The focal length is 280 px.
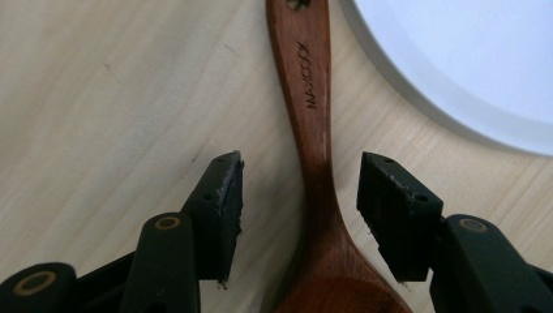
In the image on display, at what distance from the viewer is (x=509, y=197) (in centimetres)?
12.5

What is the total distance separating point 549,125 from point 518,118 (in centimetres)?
1.3

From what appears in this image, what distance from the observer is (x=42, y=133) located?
0.399 ft

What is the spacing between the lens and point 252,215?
0.412 feet

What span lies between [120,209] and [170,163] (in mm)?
31

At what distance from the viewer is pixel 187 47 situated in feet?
0.385

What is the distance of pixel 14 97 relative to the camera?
12.0 cm

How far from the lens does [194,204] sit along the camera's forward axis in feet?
0.226

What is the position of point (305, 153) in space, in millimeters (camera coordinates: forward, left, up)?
(117, -13, 1)

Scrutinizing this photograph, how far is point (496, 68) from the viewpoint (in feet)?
0.355

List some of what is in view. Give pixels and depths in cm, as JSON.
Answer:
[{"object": "table", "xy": [98, 98], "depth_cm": 12.0}]

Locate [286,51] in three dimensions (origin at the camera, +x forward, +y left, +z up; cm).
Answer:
(11.3, -0.4, 4.2)

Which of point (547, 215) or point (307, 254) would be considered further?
point (547, 215)

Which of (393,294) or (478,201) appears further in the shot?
(478,201)

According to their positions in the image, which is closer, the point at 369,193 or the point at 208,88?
the point at 369,193

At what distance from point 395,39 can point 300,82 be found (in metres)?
0.039

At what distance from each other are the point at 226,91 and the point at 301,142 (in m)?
0.039

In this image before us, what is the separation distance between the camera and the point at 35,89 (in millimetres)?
119
